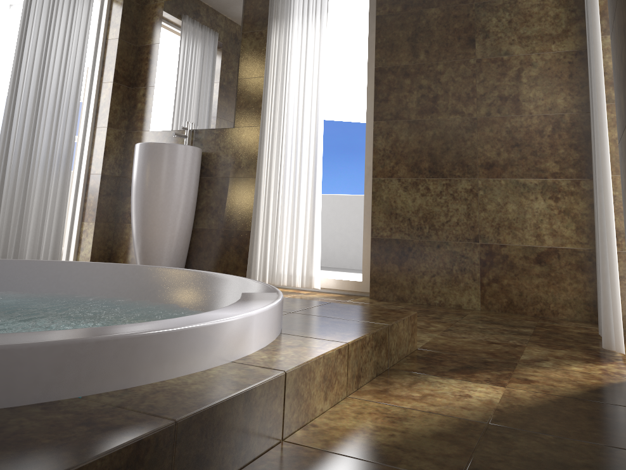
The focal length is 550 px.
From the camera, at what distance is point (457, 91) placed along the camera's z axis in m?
3.18

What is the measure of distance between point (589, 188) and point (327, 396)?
217 centimetres

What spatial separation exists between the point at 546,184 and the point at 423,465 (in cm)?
228

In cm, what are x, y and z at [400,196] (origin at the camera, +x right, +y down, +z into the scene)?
(52, -23, 333)

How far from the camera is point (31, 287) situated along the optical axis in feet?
7.74

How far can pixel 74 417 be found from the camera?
2.81 ft

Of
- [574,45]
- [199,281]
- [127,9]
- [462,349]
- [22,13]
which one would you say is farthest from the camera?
[127,9]

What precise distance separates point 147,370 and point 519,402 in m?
0.94

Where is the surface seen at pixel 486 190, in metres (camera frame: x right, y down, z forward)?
(0.98, -0.25, 3.12)

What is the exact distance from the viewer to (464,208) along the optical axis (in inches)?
125

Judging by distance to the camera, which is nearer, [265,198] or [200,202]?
[265,198]

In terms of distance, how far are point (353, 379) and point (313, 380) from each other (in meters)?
0.25

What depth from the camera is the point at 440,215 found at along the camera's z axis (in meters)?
3.23

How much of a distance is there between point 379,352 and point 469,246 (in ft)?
5.40

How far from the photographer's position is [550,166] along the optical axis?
2975 mm

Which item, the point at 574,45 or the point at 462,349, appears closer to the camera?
the point at 462,349

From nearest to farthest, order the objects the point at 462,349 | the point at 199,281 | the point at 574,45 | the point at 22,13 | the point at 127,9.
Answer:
1. the point at 462,349
2. the point at 199,281
3. the point at 574,45
4. the point at 22,13
5. the point at 127,9

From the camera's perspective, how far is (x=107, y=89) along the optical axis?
4.12 metres

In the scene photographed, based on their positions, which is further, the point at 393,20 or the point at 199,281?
the point at 393,20

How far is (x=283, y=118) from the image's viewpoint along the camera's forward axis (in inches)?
143

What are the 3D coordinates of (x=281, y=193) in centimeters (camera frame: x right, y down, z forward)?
(-21, -27, 363)

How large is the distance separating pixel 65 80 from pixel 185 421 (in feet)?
11.3

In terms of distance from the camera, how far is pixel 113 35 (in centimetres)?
411
